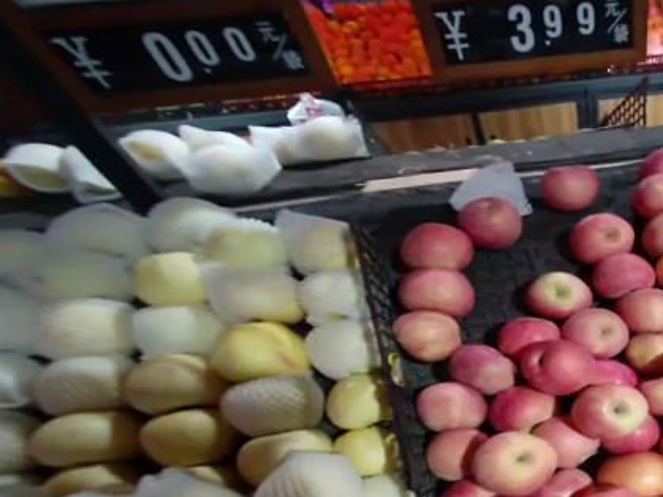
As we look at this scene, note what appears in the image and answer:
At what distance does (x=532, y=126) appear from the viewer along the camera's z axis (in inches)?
120.60

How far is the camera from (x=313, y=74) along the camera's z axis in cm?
79.7

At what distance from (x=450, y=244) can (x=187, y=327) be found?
0.30m

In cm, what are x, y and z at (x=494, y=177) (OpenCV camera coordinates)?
(20.0, -13.4, 71.5)

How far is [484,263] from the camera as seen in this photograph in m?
0.63

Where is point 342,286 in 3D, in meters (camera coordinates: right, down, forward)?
(0.006, 0.050, 0.600)

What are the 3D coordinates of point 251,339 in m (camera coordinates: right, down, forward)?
(-0.082, 0.121, 0.594)

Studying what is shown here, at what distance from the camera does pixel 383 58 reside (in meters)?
3.03

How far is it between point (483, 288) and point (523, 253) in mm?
80

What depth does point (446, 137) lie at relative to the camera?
9.636ft

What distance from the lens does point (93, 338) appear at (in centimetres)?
66.1

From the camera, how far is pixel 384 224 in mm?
753

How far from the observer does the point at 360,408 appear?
53.2 centimetres

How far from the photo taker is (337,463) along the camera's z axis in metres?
0.47
